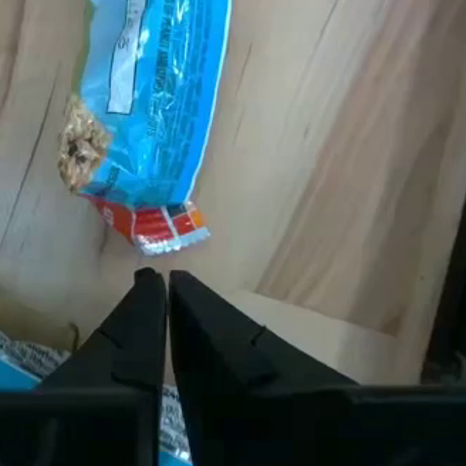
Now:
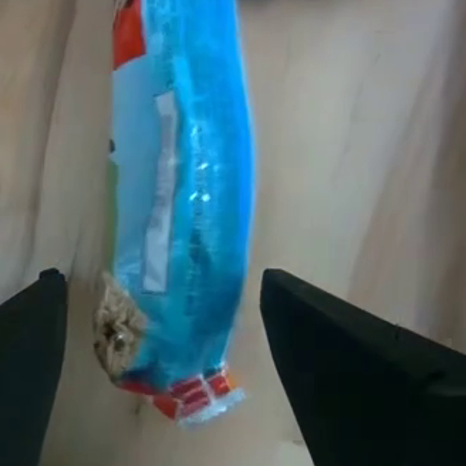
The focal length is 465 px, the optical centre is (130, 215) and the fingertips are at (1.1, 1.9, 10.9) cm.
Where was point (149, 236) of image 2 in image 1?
[117, 56]
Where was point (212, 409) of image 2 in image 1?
[174, 243]
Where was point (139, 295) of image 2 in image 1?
[104, 116]
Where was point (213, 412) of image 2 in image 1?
[175, 246]
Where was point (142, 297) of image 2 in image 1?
[107, 118]
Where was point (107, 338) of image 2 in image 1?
[69, 156]
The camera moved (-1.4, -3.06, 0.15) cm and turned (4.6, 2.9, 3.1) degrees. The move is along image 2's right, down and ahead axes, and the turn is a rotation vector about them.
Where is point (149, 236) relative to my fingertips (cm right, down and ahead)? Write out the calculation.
Same point in image 1: (117, 56)
Lens distortion: small
Corrected for the turn = (117, 56) rotated by (-4.6, -2.9, -3.1) degrees = (87, 98)
Shift in y = 98 - 236 = -138 px
Pixels from centre = 98 - 215 = -117 px
Depth = (focal length × move down - pixels from centre × move ahead) / shift = (465 × (-3.06) - (-117) × 0.15) / (-138) = (-1422.9 - (-17.55)) / (-138) = -1405.35 / (-138) = 10.2 cm
Right of the camera = (x - centre x) × depth / focal length = (149 - 130) × 10.2 / 465 = 0.4 cm
Down from the camera = (y - centre y) × depth / focal length = (236 - 215) × 10.2 / 465 = 0.5 cm
From the fingertips = (right, down, depth) - fingertips = (0.4, 0.5, 10.2) - (1.1, 1.9, 10.9) = (-0.7, -1.4, -0.7) cm
Is that point where the fingertips would close? maybe
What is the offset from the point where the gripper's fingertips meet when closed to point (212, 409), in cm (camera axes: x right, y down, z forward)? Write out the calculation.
Same point in image 1: (174, 243)
Lens distortion: small
Corrected for the turn = (174, 243) rotated by (-4.6, -2.9, -3.1) degrees = (153, 279)
Shift in y = 279 - 409 = -130 px
Pixels from centre = 279 - 215 = 64 px
Depth = (focal length × move down - pixels from centre × move ahead) / shift = (465 × (-3.06) - 64 × 0.15) / (-130) = (-1422.9 - 9.6) / (-130) = -1432.5 / (-130) = 11.0 cm
Right of the camera = (x - centre x) × depth / focal length = (212 - 130) × 11.0 / 465 = 1.9 cm
Down from the camera = (y - centre y) × depth / focal length = (409 - 215) × 11.0 / 465 = 4.6 cm
From the fingertips = (right, down, depth) - fingertips = (1.9, 4.6, 11.0) - (1.1, 1.9, 10.9) = (0.8, 2.7, 0.1) cm
Is that point where the fingertips would close? no
